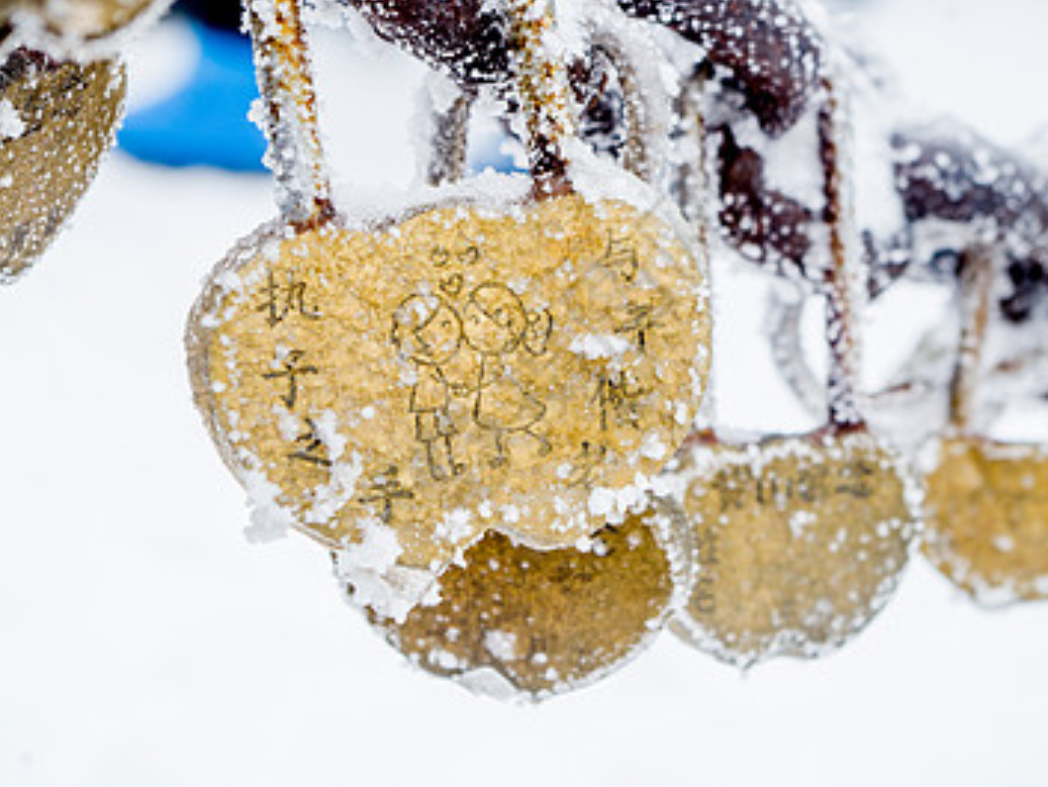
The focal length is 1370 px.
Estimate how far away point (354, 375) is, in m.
0.184
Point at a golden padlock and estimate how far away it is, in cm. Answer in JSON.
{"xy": [547, 610], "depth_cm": 21.6}
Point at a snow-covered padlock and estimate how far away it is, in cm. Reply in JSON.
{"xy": [797, 494], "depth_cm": 24.9}
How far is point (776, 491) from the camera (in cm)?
24.8
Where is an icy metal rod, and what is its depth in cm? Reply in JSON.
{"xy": [841, 256], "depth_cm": 26.4}
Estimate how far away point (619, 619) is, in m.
0.215
